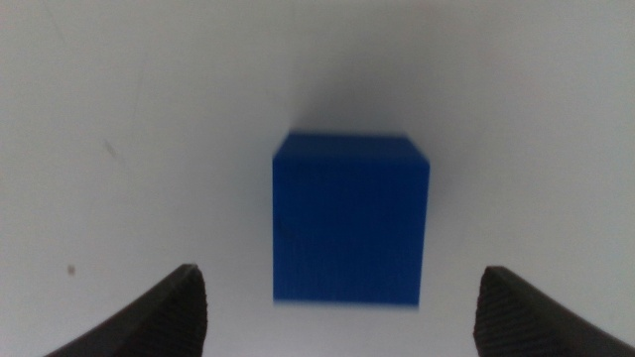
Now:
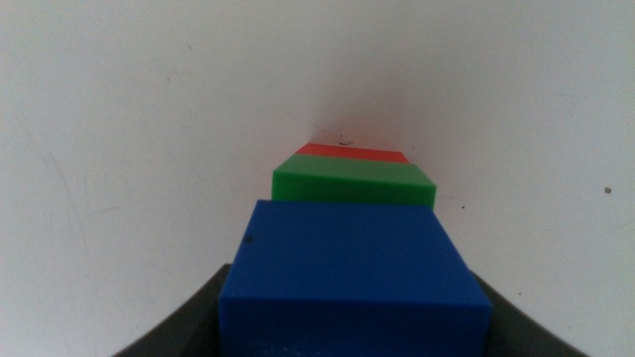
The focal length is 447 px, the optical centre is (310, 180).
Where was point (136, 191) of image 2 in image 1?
out of view
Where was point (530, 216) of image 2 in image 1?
[12, 301]
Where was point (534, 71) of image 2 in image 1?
out of view
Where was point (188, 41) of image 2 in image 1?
out of view
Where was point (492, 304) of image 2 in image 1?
on the gripper
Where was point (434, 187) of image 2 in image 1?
moved
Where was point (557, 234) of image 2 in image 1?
[44, 316]
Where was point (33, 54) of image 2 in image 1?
out of view
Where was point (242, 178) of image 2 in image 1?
out of view
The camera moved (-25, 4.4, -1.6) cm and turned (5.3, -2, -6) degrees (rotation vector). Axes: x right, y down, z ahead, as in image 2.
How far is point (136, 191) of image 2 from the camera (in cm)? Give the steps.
In image 1: out of view, so can't triangulate
Depth by eye: about 24.3 cm
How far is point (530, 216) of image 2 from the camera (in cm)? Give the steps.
In image 1: (12, 301)
Lens distortion: small
Without the rotation = (12, 301) rotated by (-5.3, 2, 6) degrees = (14, 312)
Parallax in x = 14 - 530 = -516 px
Pixels from centre = 14 - 310 = -296 px
Depth = (focal length * move right - pixels from centre * move ahead) / parallax = (447 * (-25) - (-296) * (-1.6)) / (-516) = (-11175 - 473.6) / (-516) = -11648.6 / (-516) = 22.6 cm
